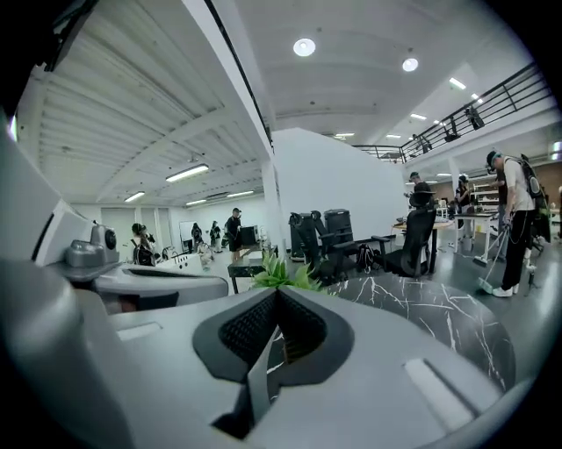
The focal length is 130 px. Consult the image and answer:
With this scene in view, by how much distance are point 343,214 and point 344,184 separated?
43.90 inches

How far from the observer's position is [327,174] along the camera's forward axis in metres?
3.36

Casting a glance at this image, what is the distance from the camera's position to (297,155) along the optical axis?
3.37m

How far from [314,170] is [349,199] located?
1244mm

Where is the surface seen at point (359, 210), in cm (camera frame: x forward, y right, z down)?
(338.1, 218.5, -36.1)

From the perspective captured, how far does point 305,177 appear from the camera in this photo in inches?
132.00

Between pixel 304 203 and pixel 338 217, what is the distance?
95.9 cm

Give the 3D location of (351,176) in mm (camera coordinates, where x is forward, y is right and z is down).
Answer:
(3375, 1985, -1307)

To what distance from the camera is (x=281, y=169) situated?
3359 millimetres

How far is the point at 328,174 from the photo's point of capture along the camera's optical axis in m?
3.36

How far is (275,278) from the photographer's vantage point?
0.35 meters

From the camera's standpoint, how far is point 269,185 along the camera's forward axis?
272.9 centimetres

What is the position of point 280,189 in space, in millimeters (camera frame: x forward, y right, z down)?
(3349, -18, -854)

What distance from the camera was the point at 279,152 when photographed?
11.069 ft

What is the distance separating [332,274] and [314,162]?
3004 millimetres

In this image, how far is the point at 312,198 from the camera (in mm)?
3348

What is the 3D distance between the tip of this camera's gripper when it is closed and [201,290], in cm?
6.9

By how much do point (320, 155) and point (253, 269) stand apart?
3368 millimetres

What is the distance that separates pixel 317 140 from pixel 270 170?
191.1 cm
